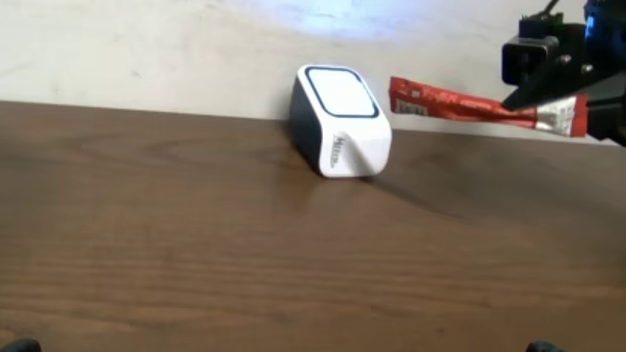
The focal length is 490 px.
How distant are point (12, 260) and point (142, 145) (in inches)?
8.17

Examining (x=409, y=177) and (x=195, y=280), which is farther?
(x=409, y=177)

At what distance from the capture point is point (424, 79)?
68.5 cm

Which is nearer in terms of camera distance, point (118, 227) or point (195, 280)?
point (195, 280)

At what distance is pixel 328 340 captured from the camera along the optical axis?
1.096 ft

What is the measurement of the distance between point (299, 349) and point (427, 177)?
1.086ft

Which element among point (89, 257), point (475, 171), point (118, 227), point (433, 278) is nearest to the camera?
point (89, 257)

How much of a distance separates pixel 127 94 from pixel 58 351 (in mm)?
369

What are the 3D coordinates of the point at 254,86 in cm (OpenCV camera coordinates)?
(-7.5, -11.2, 61.9)

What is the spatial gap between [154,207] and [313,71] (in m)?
0.248

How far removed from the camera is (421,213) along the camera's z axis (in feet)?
1.701

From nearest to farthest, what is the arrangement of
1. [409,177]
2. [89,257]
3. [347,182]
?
[89,257]
[347,182]
[409,177]

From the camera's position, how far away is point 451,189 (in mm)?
582

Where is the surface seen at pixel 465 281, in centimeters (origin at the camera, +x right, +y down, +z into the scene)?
(13.1, 9.2, 43.0)

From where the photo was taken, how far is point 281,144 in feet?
1.936

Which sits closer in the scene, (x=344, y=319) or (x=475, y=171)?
(x=344, y=319)

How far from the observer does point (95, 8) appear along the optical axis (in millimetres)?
523

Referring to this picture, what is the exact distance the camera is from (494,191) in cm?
60.6

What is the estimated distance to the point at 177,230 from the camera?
0.402 meters

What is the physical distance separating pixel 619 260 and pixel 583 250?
0.116ft

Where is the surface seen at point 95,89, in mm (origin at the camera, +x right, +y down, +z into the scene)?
(-257, -102, 564)

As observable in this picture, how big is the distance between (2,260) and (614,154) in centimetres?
87.1

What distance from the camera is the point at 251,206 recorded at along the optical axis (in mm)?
459
